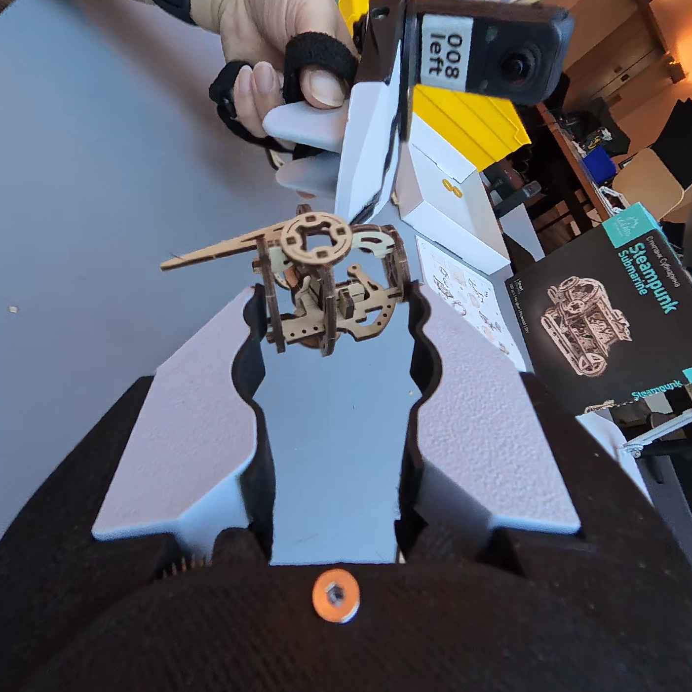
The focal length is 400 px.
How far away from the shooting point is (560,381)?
456mm

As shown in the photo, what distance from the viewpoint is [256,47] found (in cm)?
21.9

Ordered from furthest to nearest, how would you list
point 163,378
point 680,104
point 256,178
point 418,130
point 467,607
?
point 680,104, point 418,130, point 256,178, point 163,378, point 467,607

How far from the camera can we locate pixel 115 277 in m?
0.19

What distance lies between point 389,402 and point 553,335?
28.8 centimetres

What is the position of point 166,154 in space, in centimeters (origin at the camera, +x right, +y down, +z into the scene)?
(-11.5, -12.4, 24.5)

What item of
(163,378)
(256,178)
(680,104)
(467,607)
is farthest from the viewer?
(680,104)

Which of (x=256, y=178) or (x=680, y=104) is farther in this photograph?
(x=680, y=104)

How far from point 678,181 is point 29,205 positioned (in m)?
2.32

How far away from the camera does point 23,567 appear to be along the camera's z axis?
5.9 cm

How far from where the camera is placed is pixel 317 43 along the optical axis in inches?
6.54

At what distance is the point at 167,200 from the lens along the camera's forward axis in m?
0.23

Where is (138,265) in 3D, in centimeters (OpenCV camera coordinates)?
(-10.8, -4.3, 20.4)

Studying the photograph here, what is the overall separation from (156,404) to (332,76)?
163 mm

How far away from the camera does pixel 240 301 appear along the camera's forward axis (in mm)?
118

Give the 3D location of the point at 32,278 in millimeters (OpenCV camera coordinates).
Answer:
(-136, -30, 170)

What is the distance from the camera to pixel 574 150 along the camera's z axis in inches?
81.04

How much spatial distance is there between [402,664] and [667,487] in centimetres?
140.8

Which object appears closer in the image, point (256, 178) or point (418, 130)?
point (256, 178)

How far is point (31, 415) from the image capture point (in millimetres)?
153

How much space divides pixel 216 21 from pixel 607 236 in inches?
17.39

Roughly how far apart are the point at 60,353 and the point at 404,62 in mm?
211
